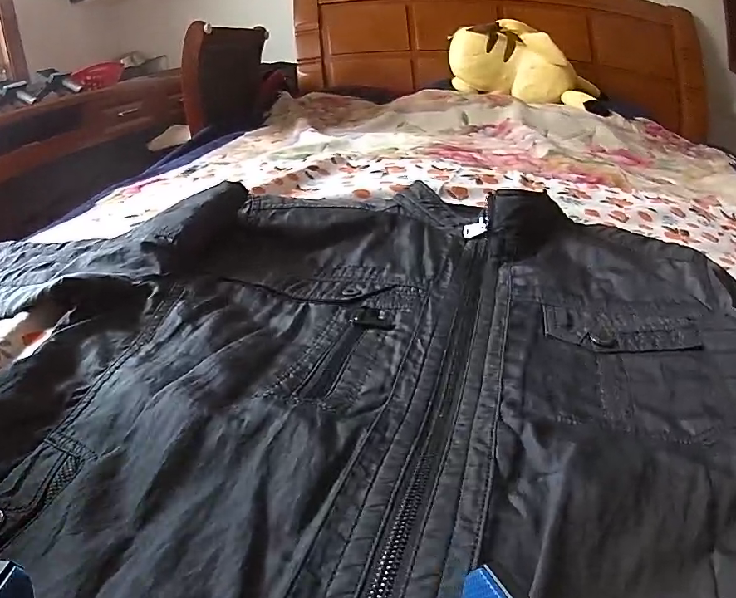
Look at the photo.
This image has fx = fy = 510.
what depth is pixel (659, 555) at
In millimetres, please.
162 millimetres
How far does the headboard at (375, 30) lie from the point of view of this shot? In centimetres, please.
157.9 centimetres
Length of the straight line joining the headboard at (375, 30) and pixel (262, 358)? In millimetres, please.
1607 millimetres
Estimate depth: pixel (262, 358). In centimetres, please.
29.5 centimetres
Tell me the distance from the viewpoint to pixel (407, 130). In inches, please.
48.7 inches
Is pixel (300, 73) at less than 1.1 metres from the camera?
no
